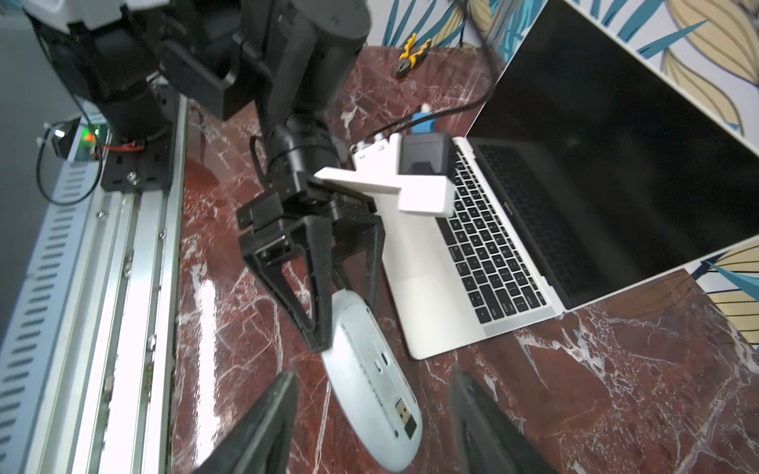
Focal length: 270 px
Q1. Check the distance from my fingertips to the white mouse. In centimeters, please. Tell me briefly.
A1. roughly 8.1 centimeters

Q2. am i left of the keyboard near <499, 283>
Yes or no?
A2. Yes.

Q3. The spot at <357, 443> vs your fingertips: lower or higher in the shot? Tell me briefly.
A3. In the shot, the spot at <357, 443> appears lower than the fingertips.

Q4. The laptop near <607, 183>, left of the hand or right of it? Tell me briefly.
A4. Right, that's it.

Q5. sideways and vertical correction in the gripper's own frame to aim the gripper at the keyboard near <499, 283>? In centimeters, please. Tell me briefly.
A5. Shift 16.2 centimeters right and 12.2 centimeters down.

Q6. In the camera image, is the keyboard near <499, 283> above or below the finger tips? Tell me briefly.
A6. In the camera image, the keyboard near <499, 283> is above the finger tips.

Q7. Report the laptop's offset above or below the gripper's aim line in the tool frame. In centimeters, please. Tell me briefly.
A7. Looks like 0.7 centimeters up.

